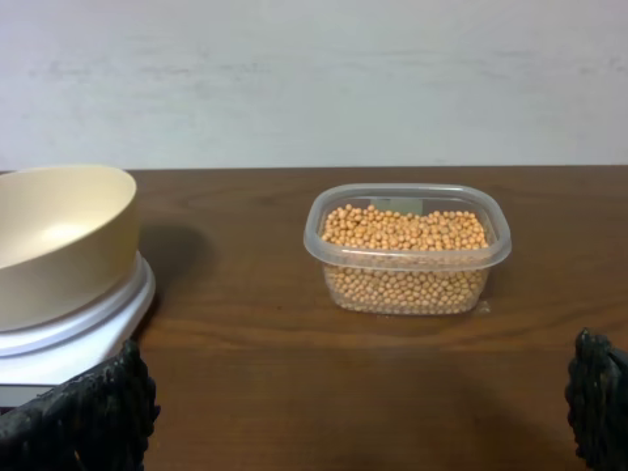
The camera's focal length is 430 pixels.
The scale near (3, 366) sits 31 cm from the gripper's fingertips.
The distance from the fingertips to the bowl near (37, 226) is 40 cm.
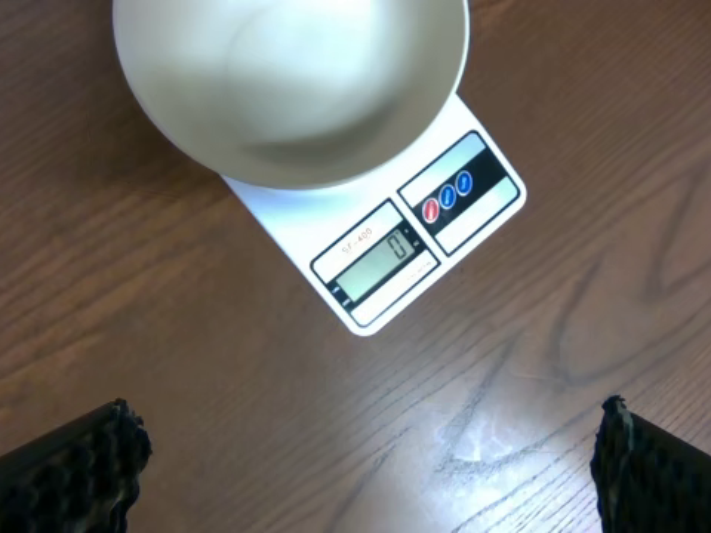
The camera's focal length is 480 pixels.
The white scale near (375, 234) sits 22 cm from the gripper's fingertips.
